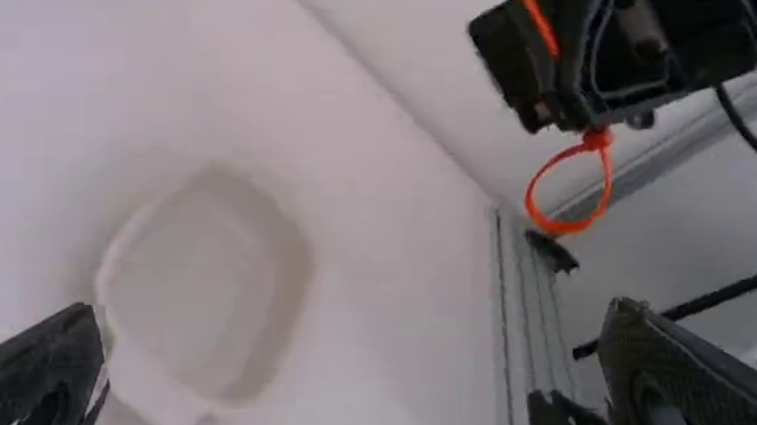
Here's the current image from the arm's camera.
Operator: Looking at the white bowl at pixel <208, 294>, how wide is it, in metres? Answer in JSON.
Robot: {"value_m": 0.142}
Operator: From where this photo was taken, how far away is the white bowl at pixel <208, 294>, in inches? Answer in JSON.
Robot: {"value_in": 15.2}
